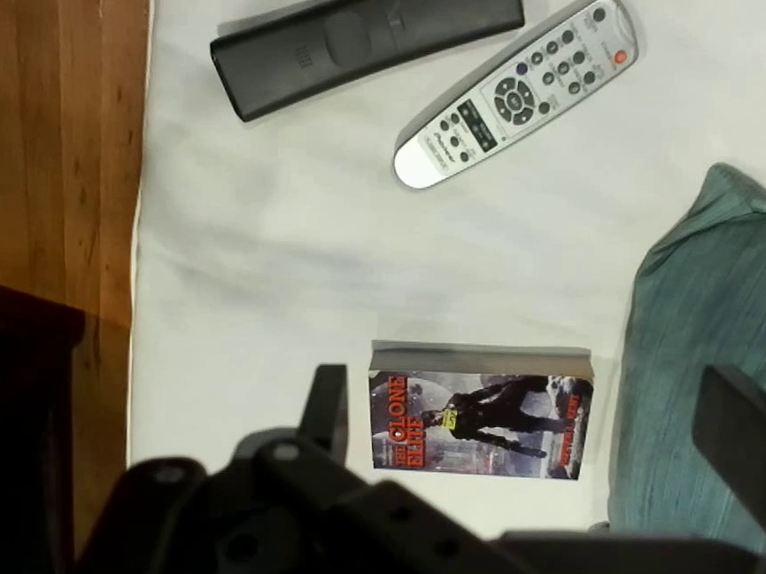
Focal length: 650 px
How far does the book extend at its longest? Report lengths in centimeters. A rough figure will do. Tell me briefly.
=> Tip to tip, the book measures about 17 centimetres.
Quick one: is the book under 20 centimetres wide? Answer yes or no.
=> Yes
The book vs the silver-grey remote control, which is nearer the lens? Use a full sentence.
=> Depth-wise, of the book and the silver-grey remote control, the nearer is the silver-grey remote control.
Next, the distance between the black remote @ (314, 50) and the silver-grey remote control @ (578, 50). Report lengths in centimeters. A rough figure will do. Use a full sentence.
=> As the crow flies, the black remote @ (314, 50) to the silver-grey remote control @ (578, 50) is 16 centimetres.
